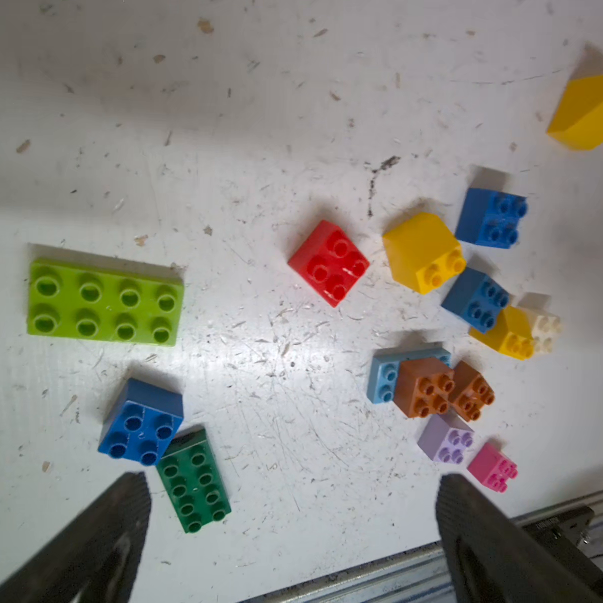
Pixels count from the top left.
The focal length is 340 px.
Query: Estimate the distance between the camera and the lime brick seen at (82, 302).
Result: 152 mm.
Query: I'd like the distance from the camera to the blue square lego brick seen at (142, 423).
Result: 167 mm.
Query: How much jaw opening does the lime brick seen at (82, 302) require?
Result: 32 mm.
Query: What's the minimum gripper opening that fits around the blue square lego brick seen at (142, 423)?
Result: 33 mm.
